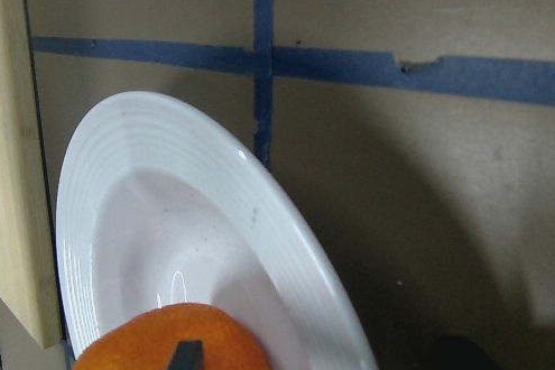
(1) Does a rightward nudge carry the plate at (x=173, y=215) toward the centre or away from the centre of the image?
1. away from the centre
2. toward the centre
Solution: 2. toward the centre
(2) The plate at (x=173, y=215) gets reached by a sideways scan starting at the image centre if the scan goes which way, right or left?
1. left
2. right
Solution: 1. left
